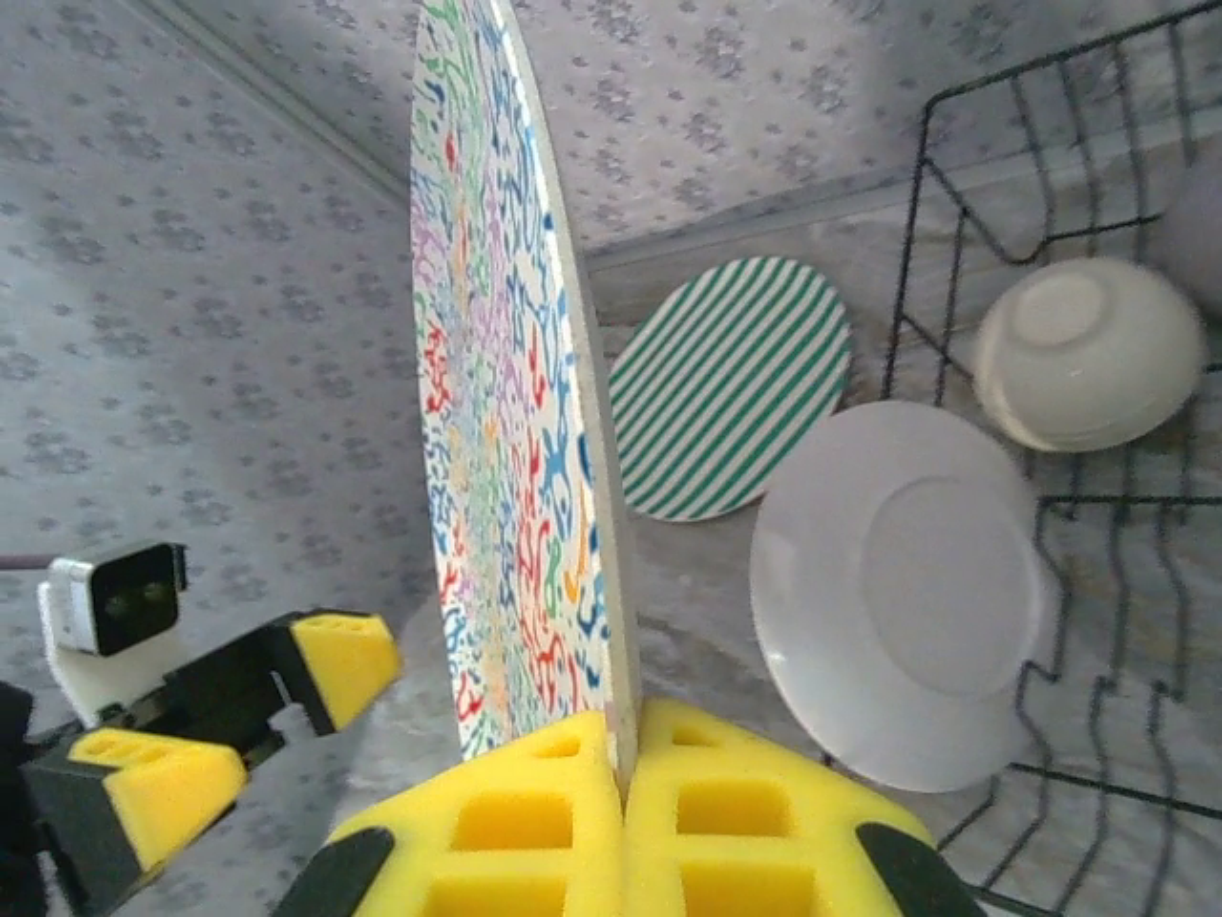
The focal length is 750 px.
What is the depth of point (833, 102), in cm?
58.7
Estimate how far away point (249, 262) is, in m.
0.75
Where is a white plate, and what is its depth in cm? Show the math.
Pixel: (905, 591)
Edge pixels: (903, 404), (903, 788)
Span in pixels = 788 - 404 = 384 px
Actual span ~ 19.4 cm
Depth = focal length * actual span / span in pixels = 750 * 19.4 / 384 = 37.9 cm
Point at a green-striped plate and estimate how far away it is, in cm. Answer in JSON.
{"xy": [732, 371], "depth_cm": 64.3}
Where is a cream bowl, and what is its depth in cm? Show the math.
Pixel: (1093, 352)
Edge pixels: (1091, 258), (1091, 449)
Span in pixels = 449 - 258 = 191 px
Actual span ~ 10.4 cm
Depth = focal length * actual span / span in pixels = 750 * 10.4 / 191 = 40.8 cm
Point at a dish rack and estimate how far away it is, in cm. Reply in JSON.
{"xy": [1104, 119], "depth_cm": 52.3}
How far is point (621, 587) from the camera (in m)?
0.08
